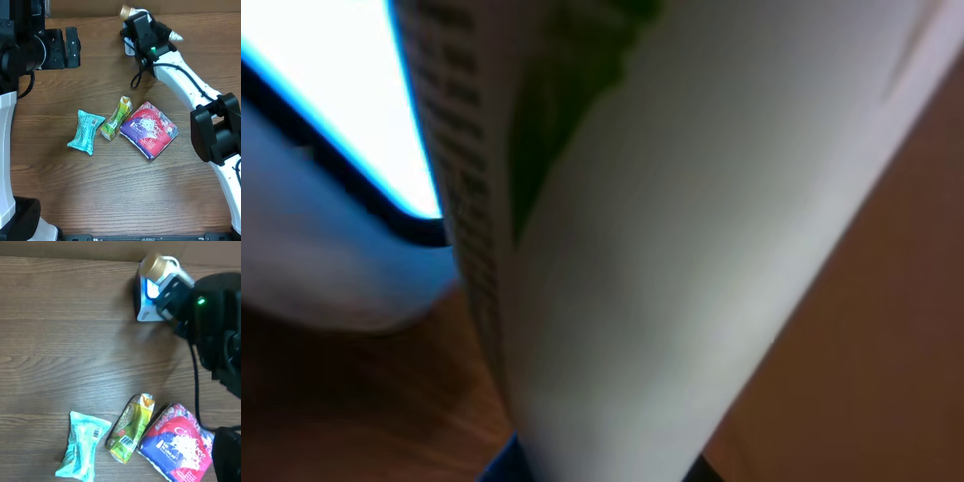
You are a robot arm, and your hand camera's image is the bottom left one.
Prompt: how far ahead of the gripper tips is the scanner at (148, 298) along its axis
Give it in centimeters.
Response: 40.9

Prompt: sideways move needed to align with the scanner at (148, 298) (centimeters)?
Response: 11.3 right

